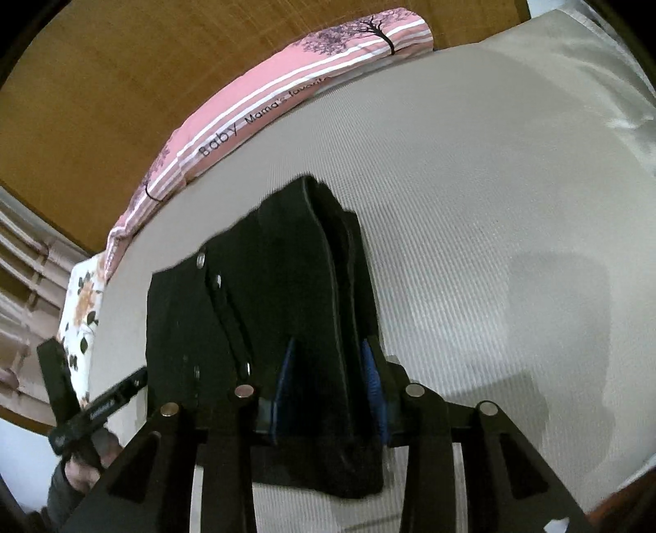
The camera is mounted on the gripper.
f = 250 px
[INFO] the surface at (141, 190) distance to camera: 482 mm
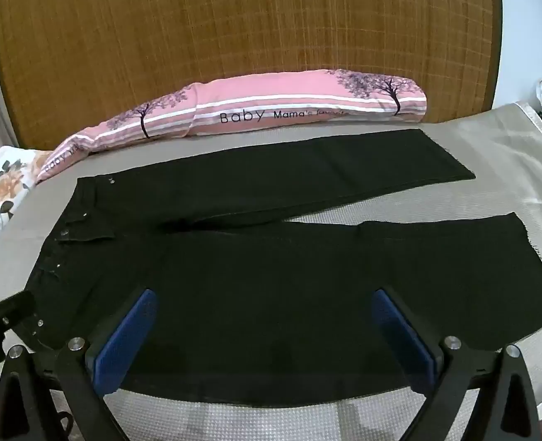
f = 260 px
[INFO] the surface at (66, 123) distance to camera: 674 mm
